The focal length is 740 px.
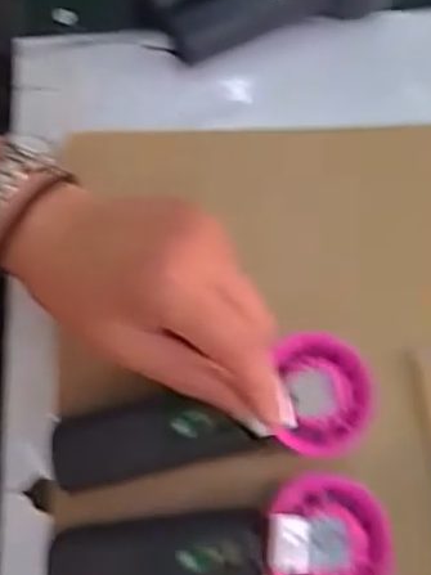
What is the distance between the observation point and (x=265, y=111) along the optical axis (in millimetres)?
469

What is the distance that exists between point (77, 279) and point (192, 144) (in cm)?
15.7

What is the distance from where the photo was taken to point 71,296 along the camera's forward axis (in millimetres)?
341

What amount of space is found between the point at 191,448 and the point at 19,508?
10.1 centimetres

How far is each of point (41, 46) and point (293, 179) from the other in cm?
19.0

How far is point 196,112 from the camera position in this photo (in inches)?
18.31

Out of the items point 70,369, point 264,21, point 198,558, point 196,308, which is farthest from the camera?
point 264,21

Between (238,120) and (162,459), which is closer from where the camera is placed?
(162,459)

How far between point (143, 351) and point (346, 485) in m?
0.12

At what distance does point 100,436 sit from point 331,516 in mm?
119

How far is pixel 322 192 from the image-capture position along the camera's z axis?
0.50m

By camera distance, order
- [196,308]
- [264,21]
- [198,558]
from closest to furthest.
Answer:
[196,308] < [198,558] < [264,21]

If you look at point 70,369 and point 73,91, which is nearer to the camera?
point 70,369

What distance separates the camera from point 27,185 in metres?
0.35

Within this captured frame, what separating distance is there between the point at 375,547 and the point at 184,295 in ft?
0.50

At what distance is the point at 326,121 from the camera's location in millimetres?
468

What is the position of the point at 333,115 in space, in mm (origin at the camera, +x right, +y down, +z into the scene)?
(77, -112, 469)

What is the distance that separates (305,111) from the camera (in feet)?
1.53

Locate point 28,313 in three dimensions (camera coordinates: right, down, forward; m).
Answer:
(-0.103, 0.013, 0.415)

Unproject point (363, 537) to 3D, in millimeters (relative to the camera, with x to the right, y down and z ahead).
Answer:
(69, 113, 371)

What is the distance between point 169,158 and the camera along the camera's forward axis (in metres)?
0.47

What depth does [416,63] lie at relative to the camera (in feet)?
1.56

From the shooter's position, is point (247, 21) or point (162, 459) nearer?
point (162, 459)
